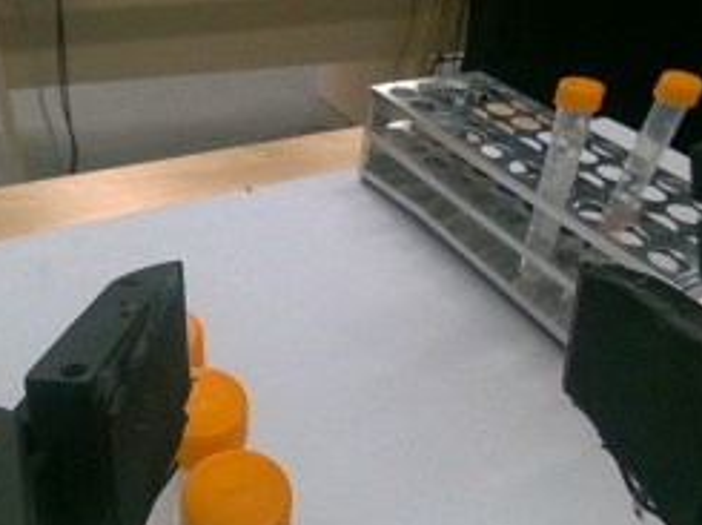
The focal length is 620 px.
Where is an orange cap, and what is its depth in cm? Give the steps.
Location: (236, 500)
Edge pixels: (181, 512), (290, 512)
Apparent size = 290 - 181 = 109 px
Real size ≈ 2.0 cm
Distance = focal length * real size / apparent size = 620 * 2.0 / 109 = 11.4 cm
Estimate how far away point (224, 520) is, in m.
0.11
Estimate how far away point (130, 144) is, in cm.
200.4
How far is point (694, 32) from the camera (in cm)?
104.8
